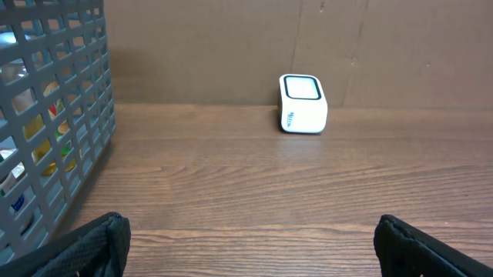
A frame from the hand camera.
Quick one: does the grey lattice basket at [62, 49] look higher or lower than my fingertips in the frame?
higher

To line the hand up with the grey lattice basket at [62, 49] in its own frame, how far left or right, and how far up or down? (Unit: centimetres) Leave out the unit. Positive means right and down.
-18.2, -4.4

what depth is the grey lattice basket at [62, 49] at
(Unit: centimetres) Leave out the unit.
24.5

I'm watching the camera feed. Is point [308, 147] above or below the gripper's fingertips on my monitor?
above

